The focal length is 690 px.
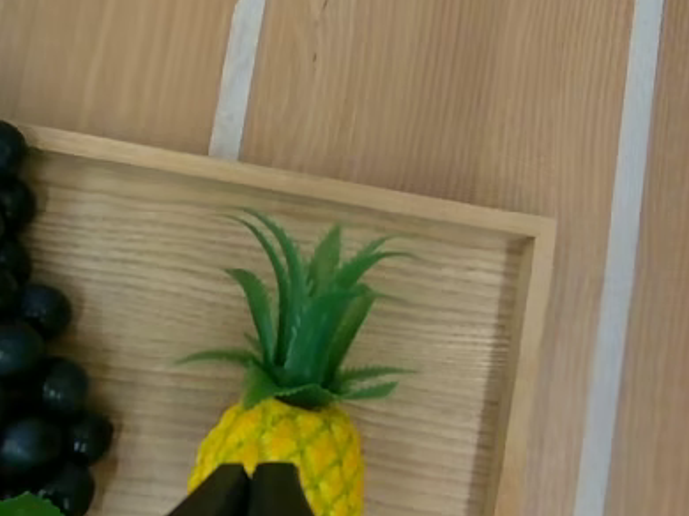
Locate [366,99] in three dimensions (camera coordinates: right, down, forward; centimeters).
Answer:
(0.9, -6.4, 28.5)

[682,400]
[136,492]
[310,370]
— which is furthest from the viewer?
[682,400]

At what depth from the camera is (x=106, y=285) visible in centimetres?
26.2

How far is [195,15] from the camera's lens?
0.287 m

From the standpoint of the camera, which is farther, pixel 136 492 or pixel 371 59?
pixel 371 59

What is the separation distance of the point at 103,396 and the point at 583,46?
9.45 inches

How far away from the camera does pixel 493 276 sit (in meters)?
0.268

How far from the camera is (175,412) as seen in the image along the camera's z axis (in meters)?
0.257

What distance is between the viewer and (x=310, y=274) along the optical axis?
0.726 ft

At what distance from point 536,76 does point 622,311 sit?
103 millimetres

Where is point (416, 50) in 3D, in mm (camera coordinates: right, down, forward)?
(29, -85, 289)

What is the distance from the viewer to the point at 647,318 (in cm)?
27.8

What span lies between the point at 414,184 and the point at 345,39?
0.067 meters

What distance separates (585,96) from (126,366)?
0.215m

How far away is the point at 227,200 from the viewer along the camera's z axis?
267mm

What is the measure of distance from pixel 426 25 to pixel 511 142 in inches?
2.36

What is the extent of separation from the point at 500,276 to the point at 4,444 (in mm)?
186

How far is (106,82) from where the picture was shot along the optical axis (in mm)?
282

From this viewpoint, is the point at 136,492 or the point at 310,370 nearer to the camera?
the point at 310,370

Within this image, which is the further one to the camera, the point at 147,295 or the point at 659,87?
the point at 659,87

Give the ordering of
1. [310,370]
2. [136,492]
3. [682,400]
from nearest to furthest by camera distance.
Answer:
[310,370]
[136,492]
[682,400]

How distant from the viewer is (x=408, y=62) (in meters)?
0.288

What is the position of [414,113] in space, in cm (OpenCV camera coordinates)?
(2.8, -5.8, 28.5)
